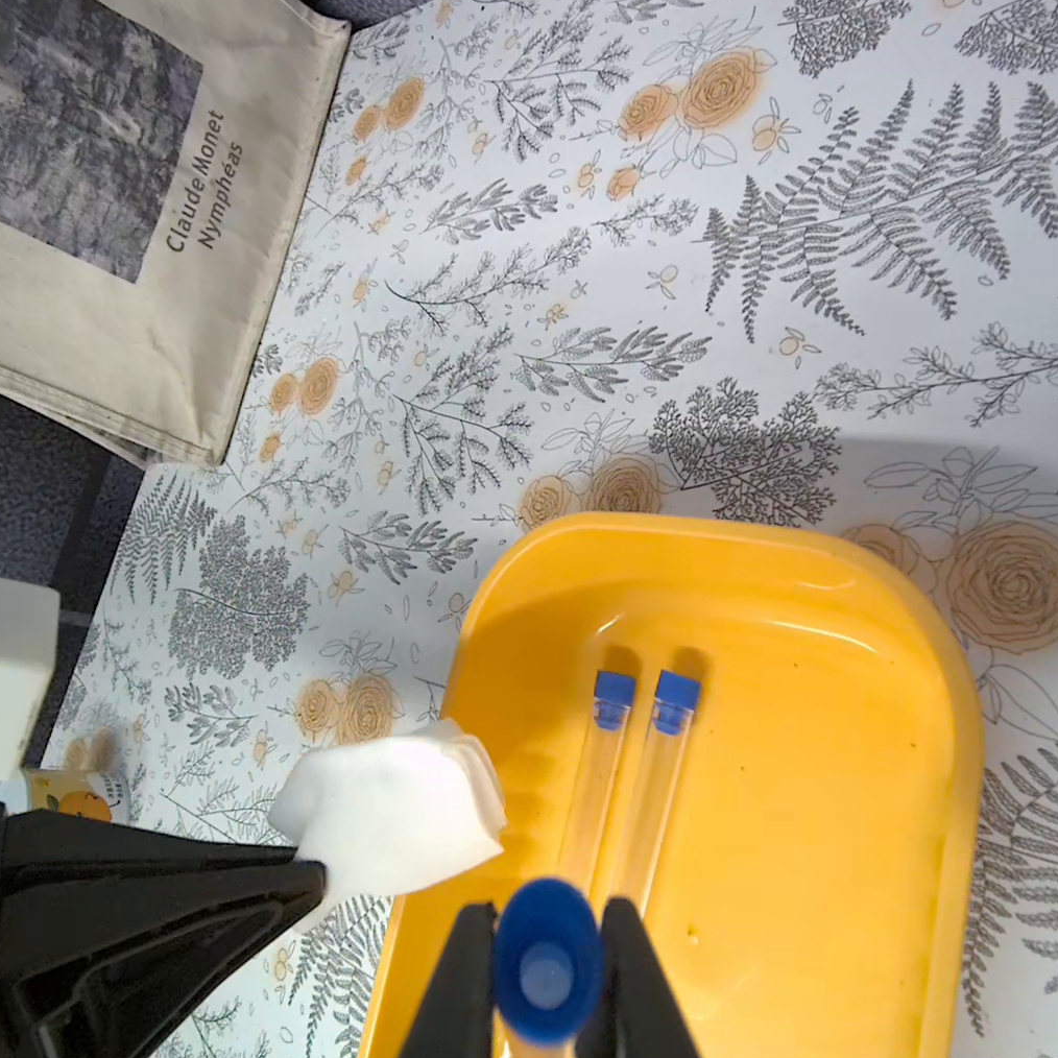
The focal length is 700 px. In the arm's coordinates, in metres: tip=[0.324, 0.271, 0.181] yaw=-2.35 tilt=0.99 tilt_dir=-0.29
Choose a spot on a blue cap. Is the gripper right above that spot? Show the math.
Blue cap: pixel (544, 942)
Going straight down, the gripper lands at: (540, 941)
Offset right in the image ≈ 0.005 m
Offset up in the image ≈ 0.001 m
Image right, in the arm's axes = (cos(yaw), sin(yaw)) = (cos(-2.35), sin(-2.35)) = (-0.703, -0.711)
Image up, in the arm's axes = (-sin(yaw), cos(yaw)) = (0.711, -0.703)
Move = offset right × image right + offset up × image up = 0.005 × (-0.703, -0.711) + 0.001 × (0.711, -0.703) = (-0.003, -0.004) m
New position = tip + move = (0.324, 0.271) + (-0.003, -0.004) = (0.321, 0.267) m
Length of the move = √((-0.003)² + (-0.004)²) = 0.005 m
Lined up (within 0.02 m)? 0.005 < 0.02, so yes
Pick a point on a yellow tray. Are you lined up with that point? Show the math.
Yellow tray: pixel (815, 864)
Going straight down, the gripper lands at: (540, 941)
Offset right in the image ≈ -0.007 m, after correcting for the viewing angle (in raw pixels, the point is right of the landing spot)
Offset up in the image ≈ 0.004 m
Image right, in the arm's axes = (cos(yaw), sin(yaw)) = (cos(-2.35), sin(-2.35)) = (-0.703, -0.711)
Image up, in the arm's axes = (-sin(yaw), cos(yaw)) = (0.711, -0.703)
Move = offset right × image right + offset up × image up = -0.007 × (-0.703, -0.711) + 0.004 × (0.711, -0.703) = (0.008, 0.002) m
New position = tip + move = (0.324, 0.271) + (0.008, 0.002) = (0.332, 0.273) m
Length of the move = √(0.008² + 0.002²) = 0.008 m
Lined up (within 0.02 m)? 0.008 < 0.02, so yes
